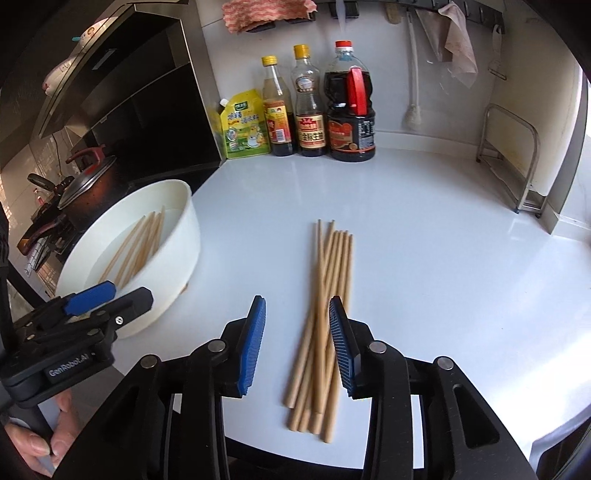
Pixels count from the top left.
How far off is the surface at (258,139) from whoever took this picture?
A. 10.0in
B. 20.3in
B

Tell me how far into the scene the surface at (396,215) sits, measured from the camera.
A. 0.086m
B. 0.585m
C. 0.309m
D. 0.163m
C

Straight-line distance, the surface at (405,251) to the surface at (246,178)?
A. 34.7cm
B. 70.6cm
A

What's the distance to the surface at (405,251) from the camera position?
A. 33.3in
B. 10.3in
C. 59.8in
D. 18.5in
B

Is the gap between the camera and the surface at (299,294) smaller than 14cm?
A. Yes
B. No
B

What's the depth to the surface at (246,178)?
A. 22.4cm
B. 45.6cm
B

